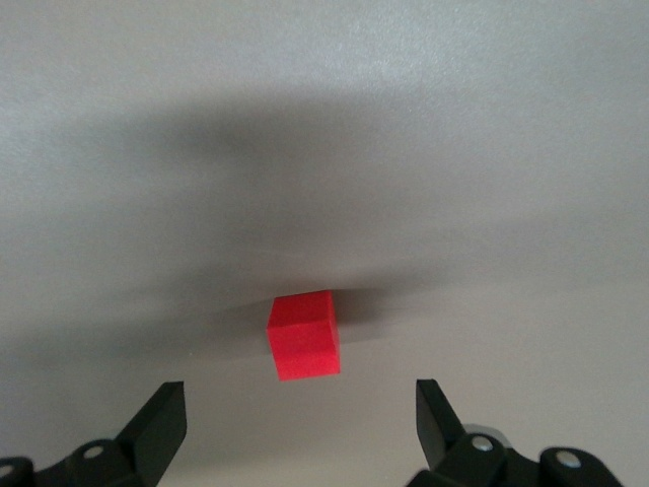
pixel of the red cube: (304,336)
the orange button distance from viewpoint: orange button not found
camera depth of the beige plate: beige plate not visible
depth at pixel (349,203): 8.6 in
